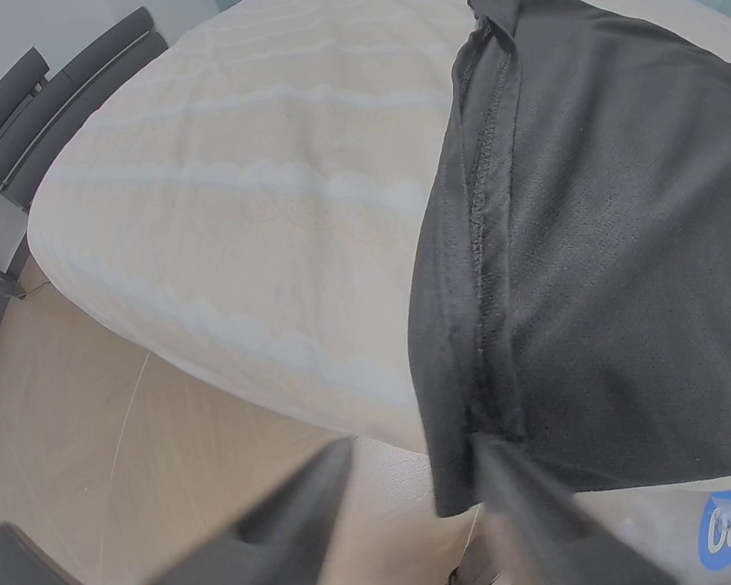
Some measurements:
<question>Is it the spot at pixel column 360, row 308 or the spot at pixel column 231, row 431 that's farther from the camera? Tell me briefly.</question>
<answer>The farther one is the spot at pixel column 231, row 431.</answer>
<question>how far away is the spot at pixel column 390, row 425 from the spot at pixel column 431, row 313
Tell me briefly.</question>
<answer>I get 4.8 cm.</answer>
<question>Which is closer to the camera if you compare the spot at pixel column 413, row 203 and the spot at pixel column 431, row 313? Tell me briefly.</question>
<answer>It's the spot at pixel column 431, row 313.</answer>
